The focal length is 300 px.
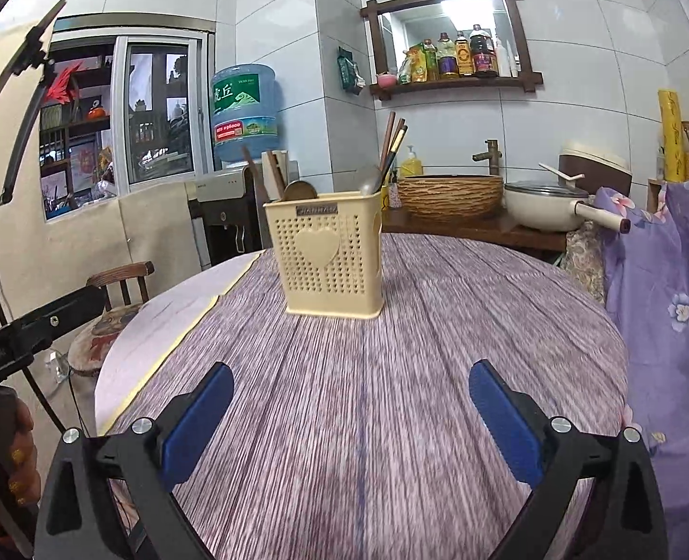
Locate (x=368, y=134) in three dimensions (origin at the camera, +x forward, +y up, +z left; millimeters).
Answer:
(1209, 654, -106)

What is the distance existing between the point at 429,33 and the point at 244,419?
1.496 m

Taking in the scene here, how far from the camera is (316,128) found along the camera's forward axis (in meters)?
0.991

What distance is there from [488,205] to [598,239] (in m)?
0.370

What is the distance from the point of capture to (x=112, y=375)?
27.4 centimetres

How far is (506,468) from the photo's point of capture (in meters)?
0.147

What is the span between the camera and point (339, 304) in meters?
0.378

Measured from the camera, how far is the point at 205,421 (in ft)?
0.280

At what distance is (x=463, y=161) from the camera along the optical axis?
3.652ft

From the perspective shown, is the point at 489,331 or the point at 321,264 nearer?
the point at 489,331

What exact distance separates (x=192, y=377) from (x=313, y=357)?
13.7cm

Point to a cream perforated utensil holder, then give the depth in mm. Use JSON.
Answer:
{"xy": [331, 258], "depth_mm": 353}

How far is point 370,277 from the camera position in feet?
1.157

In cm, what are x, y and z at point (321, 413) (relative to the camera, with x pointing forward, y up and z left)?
(22.7, -11.1, 2.0)

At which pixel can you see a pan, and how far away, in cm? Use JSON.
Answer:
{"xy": [547, 205], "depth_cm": 62.4}

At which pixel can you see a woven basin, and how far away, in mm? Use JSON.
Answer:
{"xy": [451, 193], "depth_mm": 806}

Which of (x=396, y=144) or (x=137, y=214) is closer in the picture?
(x=396, y=144)

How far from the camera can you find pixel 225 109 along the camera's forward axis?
87.0cm

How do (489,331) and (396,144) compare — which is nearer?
(489,331)

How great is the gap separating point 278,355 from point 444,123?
1195 millimetres
